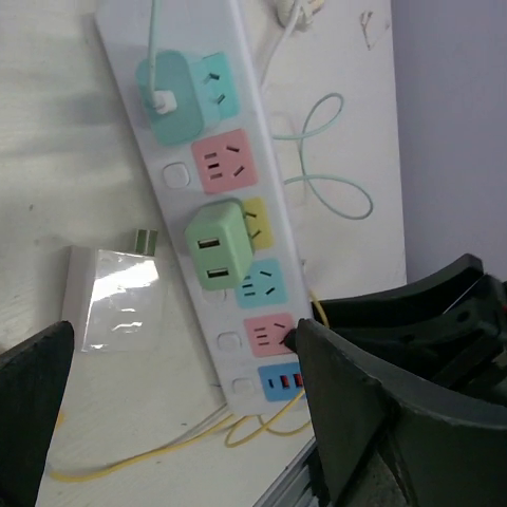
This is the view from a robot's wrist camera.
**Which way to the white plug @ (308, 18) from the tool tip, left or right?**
right

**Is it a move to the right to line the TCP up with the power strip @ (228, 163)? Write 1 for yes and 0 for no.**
1

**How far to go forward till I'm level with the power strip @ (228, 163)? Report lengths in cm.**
around 12.3 cm

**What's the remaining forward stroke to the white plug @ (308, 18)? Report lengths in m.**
around 0.347 m

